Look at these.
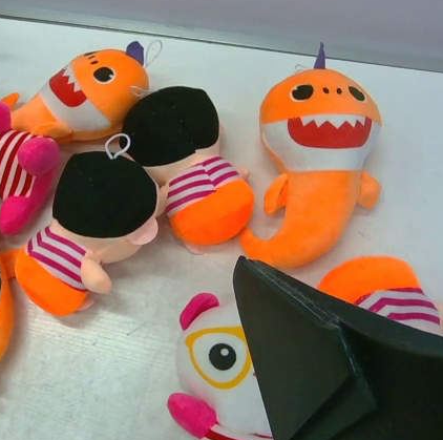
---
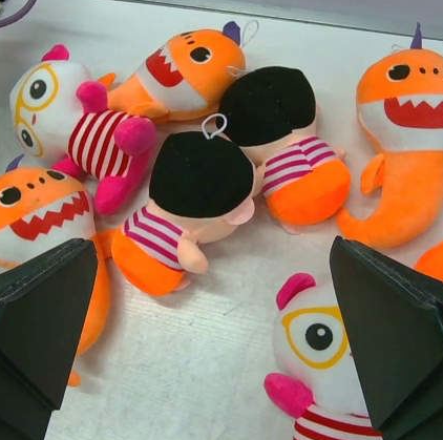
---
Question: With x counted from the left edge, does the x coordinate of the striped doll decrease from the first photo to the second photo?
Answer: No

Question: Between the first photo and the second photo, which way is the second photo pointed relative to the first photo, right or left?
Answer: Left

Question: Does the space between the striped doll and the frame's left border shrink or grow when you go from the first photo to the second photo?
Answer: Grow

